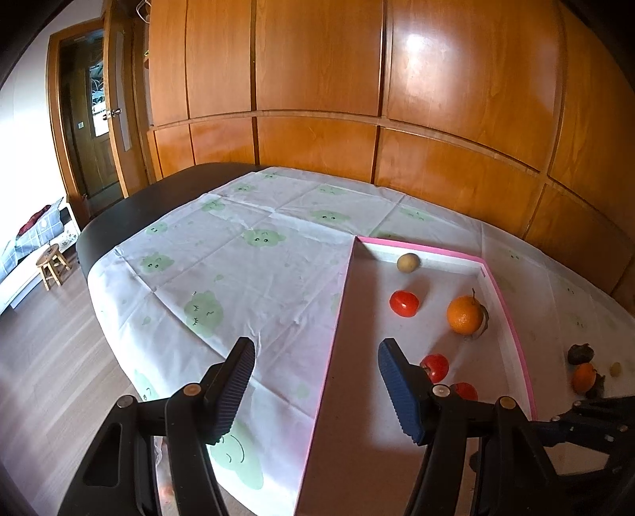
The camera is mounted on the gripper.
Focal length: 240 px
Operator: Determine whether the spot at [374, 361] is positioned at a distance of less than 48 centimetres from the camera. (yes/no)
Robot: yes
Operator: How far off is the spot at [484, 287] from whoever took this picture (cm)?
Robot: Depth: 25.9 centimetres.
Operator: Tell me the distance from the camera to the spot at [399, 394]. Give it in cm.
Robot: 8.2 centimetres.
